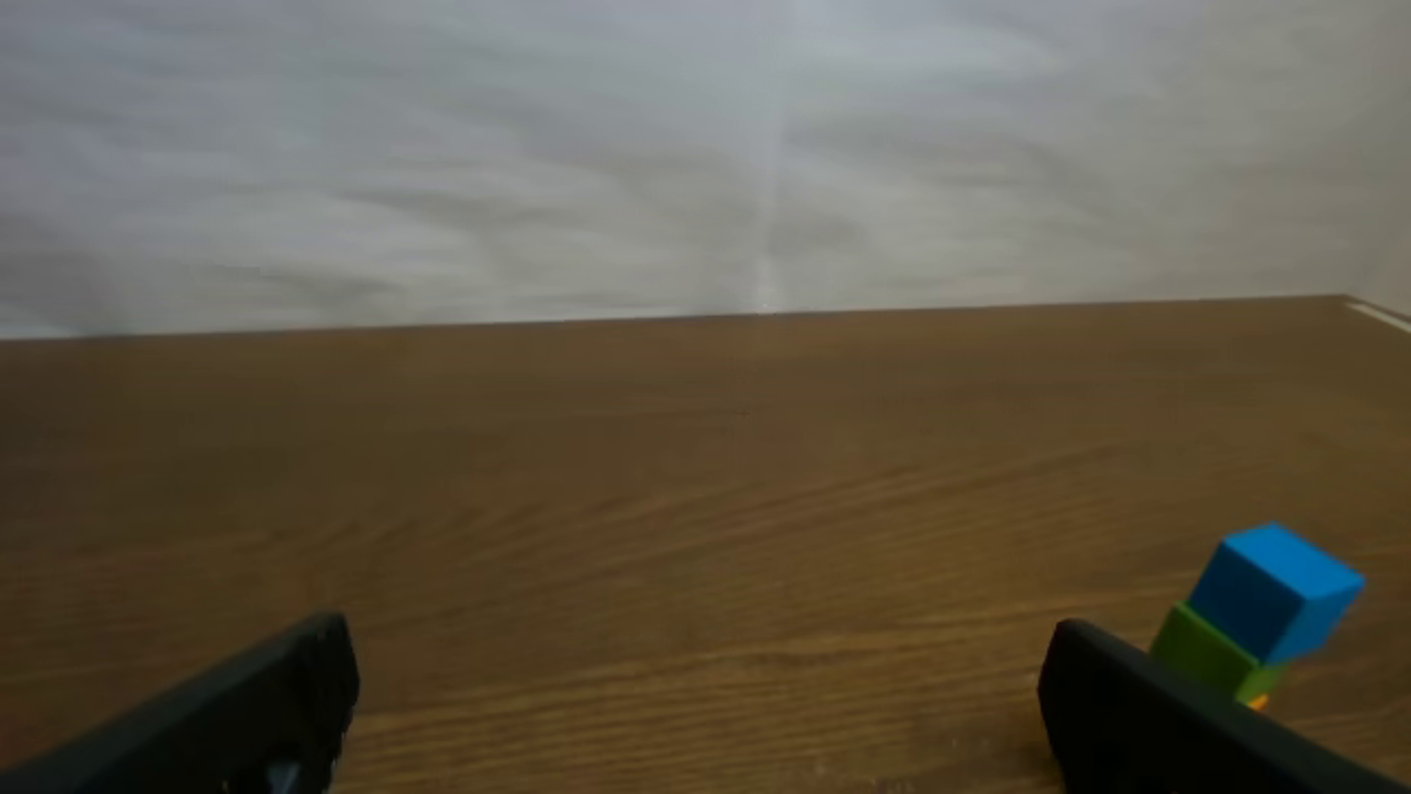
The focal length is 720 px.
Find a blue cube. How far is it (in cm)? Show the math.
Pixel: (1275, 592)
Edge pixels: (1237, 642), (1307, 543)
Apparent size = sqrt((1307 - 1237)^2 + (642 - 543)^2) = 121 px
Physical size: about 3.7 cm
Depth = focal length * physical size / apparent size = 720 * 3.7 / 121 = 22.0 cm
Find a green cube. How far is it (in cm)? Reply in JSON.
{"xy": [1193, 649], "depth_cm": 23.2}
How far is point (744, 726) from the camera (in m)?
0.290
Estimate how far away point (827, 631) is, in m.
0.337
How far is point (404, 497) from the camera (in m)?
0.401
